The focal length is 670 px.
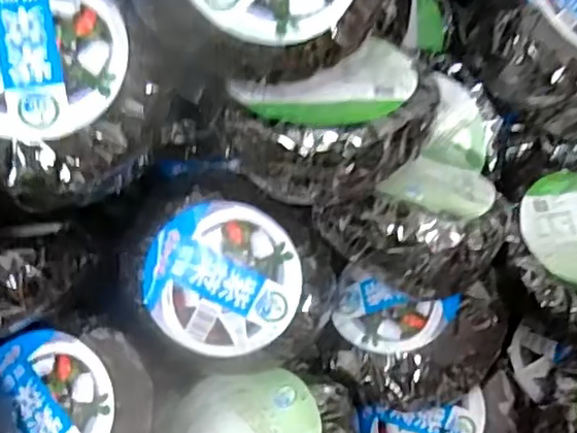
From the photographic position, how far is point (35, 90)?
489 mm

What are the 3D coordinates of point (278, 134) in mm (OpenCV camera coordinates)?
(-6, -58, 494)

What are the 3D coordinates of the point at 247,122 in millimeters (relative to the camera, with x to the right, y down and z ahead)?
(-28, -68, 499)

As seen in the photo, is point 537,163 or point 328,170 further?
point 537,163

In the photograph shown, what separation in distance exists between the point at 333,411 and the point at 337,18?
0.350 metres

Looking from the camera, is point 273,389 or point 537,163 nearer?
point 273,389

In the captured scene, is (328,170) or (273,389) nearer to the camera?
(328,170)

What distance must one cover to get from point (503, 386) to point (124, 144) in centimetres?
44.4

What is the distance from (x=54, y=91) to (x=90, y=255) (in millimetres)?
157

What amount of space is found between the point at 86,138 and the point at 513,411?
0.484m

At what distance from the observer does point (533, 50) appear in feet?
2.134

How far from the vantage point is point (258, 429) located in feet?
1.990

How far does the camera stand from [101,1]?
0.510m

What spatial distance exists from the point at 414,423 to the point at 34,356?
368mm

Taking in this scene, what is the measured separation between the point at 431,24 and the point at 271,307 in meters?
0.403

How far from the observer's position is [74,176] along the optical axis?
1.623 ft

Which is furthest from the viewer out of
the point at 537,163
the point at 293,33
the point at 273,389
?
the point at 537,163

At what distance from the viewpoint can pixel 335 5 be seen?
464 mm

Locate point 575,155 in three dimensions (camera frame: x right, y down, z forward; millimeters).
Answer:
(351, -74, 804)

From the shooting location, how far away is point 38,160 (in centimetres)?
48.8

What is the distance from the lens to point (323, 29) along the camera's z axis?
0.466 metres

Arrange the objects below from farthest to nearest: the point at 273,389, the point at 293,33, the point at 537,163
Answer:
1. the point at 537,163
2. the point at 273,389
3. the point at 293,33

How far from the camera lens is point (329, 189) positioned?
1.684 ft
